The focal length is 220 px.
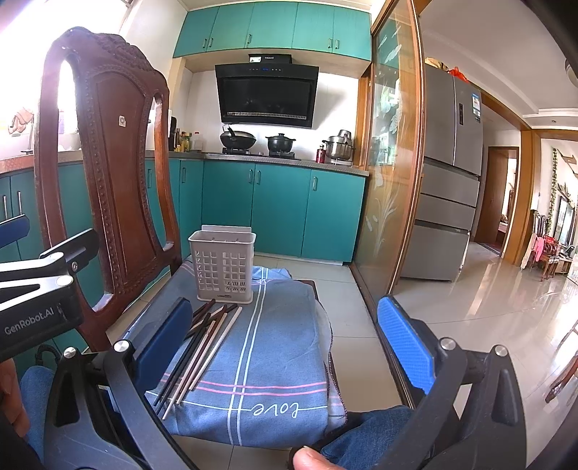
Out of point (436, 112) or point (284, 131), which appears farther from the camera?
point (284, 131)

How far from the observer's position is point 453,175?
140.7cm

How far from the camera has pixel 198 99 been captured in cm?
197.5

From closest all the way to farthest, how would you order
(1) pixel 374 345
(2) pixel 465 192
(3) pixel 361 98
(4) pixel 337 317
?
(1) pixel 374 345 → (4) pixel 337 317 → (2) pixel 465 192 → (3) pixel 361 98

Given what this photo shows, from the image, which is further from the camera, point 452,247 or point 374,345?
point 452,247

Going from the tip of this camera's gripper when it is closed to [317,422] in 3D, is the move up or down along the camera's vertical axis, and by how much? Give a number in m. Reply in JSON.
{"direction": "down", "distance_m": 0.227}

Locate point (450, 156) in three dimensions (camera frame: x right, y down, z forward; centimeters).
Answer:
(134.1, -63.8, 136.4)

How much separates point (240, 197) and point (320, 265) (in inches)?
33.44

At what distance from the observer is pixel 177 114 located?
184.6 centimetres

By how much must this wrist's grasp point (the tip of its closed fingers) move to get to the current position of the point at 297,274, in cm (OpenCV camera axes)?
(8.6, 25.3, 148.8)

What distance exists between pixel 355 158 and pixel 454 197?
102.1 centimetres

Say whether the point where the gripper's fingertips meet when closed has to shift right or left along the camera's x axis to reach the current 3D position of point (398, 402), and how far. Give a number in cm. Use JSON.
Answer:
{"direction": "right", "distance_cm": 46.1}

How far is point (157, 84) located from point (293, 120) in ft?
5.664

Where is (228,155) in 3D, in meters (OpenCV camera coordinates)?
(-0.442, -0.617, 1.617)

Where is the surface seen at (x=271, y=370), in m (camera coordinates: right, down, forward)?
(-0.023, 0.228, 0.327)

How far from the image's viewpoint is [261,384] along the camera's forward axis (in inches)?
11.63

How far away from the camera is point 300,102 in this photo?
1790 millimetres

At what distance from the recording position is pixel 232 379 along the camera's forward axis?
29.9 cm

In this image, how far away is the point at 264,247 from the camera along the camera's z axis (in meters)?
1.831

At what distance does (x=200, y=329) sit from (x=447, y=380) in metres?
0.432

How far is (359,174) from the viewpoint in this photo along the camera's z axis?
64.01 inches

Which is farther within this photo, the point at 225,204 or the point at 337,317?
the point at 225,204

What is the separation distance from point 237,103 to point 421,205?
73.16 inches

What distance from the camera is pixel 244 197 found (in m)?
1.717

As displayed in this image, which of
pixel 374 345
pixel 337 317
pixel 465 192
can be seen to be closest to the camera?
pixel 374 345

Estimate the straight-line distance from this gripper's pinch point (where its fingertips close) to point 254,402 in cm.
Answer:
25.3

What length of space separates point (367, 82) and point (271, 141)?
119.0 cm
